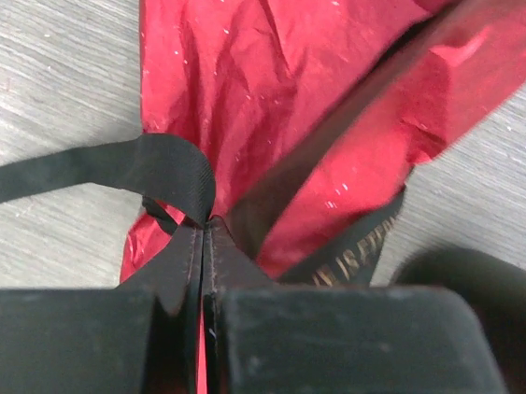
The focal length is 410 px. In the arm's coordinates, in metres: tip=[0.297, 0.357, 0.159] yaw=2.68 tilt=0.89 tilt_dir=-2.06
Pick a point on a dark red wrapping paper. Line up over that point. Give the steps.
Dark red wrapping paper: pixel (271, 21)
Where the gripper would land: (199, 203)
Error right in the picture ~ 0.042 m
Error up in the picture ~ 0.110 m
Picture right, in the arm's axes = (cos(yaw), sin(yaw)) = (cos(2.68), sin(2.68)) = (-0.895, 0.445)
Picture up, in the arm's axes = (-sin(yaw), cos(yaw)) = (-0.445, -0.895)
Move = error right * picture right + error up * picture up = 0.042 * (-0.895, 0.445) + 0.110 * (-0.445, -0.895) = (-0.087, -0.080) m
Goal = tip + move = (0.297, 0.357) + (-0.087, -0.080) = (0.210, 0.277) m
Length of the move = sqrt((-0.087)**2 + (-0.080)**2) = 0.118 m
Lined up already (within 0.02 m)? 0.118 >= 0.02, so no
